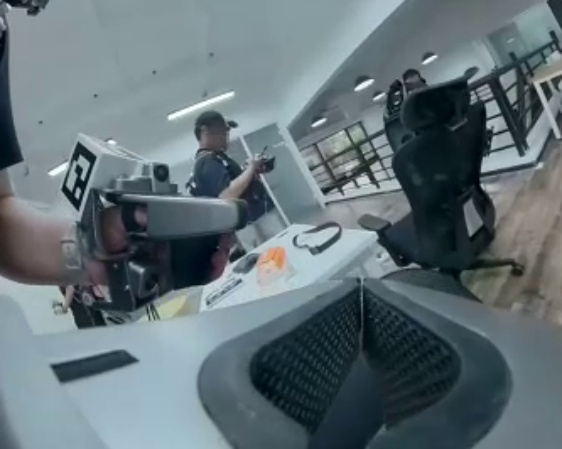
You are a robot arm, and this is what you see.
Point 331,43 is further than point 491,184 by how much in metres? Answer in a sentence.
The gap is 1.15 meters.
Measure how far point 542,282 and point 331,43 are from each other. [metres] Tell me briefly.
Roughly 3.82 meters in a straight line.
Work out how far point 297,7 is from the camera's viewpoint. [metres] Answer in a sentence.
The depth is 3.07 meters.
